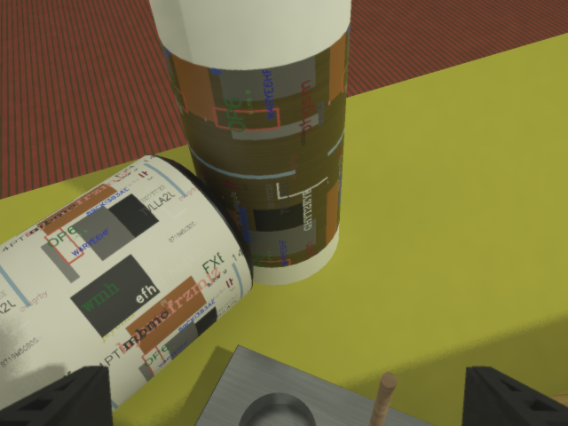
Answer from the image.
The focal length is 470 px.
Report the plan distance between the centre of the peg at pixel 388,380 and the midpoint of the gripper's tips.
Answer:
about 3.0 cm
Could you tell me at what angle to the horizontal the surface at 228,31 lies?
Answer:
about 90°
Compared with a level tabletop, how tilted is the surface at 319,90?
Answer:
about 90°
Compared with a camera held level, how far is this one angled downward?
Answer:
about 49°
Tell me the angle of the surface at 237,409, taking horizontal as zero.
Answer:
about 0°
